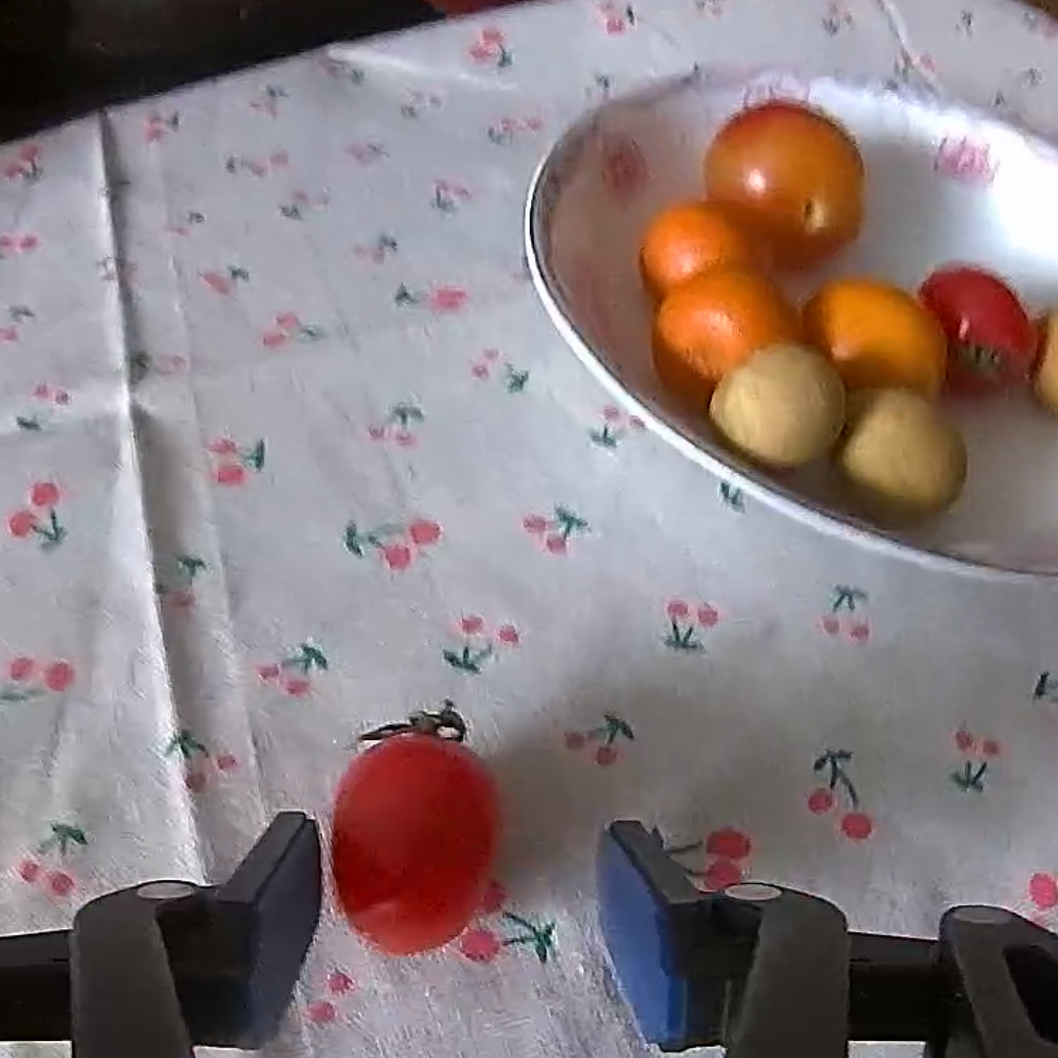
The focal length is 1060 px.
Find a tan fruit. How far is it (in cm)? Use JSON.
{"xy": [779, 408], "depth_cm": 17.5}
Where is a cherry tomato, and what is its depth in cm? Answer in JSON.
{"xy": [990, 332], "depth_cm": 20.3}
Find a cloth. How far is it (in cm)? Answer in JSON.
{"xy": [167, 447], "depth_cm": 21.9}
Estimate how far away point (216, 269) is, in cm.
25.5
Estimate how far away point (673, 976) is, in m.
0.102
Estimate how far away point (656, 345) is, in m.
0.205
